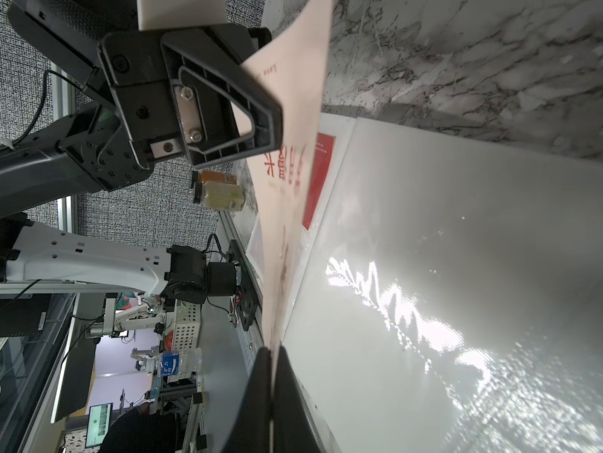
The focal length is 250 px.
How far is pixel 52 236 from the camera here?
0.312 metres

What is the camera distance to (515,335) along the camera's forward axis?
13.6cm

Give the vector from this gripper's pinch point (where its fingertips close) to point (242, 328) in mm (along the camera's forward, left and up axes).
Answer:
(395, 108, -138)

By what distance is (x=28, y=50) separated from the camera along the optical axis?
1.447 feet

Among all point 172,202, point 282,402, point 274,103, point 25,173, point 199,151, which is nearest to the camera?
point 282,402

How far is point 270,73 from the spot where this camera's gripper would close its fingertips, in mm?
98

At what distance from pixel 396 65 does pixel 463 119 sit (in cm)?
8.5

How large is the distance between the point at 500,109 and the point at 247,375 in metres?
0.473

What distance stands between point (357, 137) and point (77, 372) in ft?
3.538

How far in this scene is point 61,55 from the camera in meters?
0.145

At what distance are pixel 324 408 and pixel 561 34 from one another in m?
0.288

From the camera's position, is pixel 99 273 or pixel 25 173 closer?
pixel 25 173

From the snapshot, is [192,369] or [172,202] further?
[192,369]

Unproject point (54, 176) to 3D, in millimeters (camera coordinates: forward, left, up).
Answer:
(211, 232, 44)

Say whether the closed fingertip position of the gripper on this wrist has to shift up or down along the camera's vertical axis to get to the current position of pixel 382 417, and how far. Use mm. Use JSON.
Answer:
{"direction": "down", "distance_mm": 78}

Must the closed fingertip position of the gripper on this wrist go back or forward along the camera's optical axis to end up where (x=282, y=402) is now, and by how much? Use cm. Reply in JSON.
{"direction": "back", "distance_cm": 2.8}

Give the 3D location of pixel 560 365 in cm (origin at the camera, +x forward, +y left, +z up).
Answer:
(12.5, -11.1, -5.6)

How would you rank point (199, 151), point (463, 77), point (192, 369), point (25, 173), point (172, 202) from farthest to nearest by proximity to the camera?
1. point (192, 369)
2. point (172, 202)
3. point (25, 173)
4. point (463, 77)
5. point (199, 151)

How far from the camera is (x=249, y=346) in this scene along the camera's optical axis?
0.443m

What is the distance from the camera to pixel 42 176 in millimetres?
209

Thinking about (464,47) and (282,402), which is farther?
(464,47)

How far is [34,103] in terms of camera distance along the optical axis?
18.86 inches

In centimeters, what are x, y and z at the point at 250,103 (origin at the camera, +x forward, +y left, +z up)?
(9.4, 2.0, 4.4)

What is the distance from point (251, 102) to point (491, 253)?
0.139 metres

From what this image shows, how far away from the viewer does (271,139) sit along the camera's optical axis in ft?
0.302

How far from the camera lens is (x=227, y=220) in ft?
2.228

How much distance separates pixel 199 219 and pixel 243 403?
75.4cm
